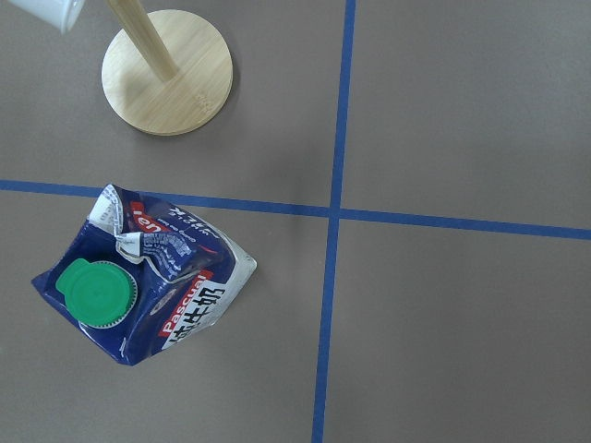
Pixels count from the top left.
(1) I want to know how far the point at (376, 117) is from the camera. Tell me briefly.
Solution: The camera depth at the point at (376, 117) is 42.0cm.
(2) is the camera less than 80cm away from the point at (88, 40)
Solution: Yes
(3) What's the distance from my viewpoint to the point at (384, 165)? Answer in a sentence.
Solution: Seen from the camera, the point at (384, 165) lies at a depth of 41.5cm.
